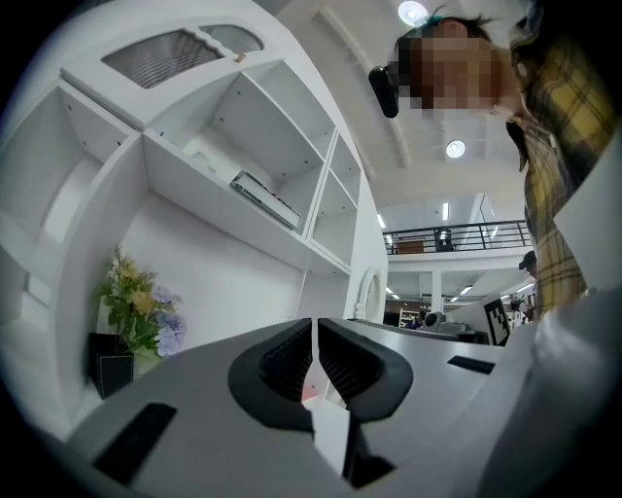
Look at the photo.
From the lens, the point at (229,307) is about 43.4 centimeters away.
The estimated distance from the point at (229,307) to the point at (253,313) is 9.6 centimeters.
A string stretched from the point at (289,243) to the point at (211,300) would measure 30.5 centimeters.
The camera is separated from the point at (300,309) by 66.0 centimeters.
